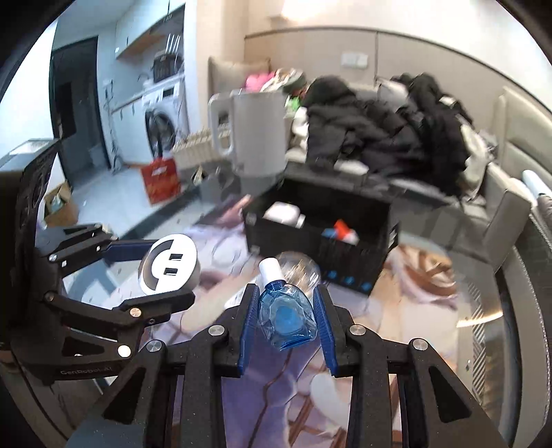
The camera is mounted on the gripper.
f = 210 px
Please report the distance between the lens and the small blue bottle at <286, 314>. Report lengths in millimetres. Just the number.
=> 105
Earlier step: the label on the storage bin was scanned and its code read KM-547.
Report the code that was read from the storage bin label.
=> KM-547
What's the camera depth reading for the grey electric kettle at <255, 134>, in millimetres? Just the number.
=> 449
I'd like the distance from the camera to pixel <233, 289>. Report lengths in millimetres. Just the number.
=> 242
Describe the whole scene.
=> A black gripper holds a small blue bottle over a glossy table with a colourful pattern. An open black box and a grey jug-like container stand on the table, with a pile of dark clothing behind them. A white front-loading appliance and cabinets can be seen in the room beyond, on the left.
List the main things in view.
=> In view are a black gripper, a small blue bottle, an open black box, a grey jug-like container, a pile of dark clothing, a red bag and a white front-loading appliance.
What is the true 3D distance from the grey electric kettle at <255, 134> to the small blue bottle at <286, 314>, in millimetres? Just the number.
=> 449
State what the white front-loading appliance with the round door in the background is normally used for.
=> It is normally used for washing clothes.
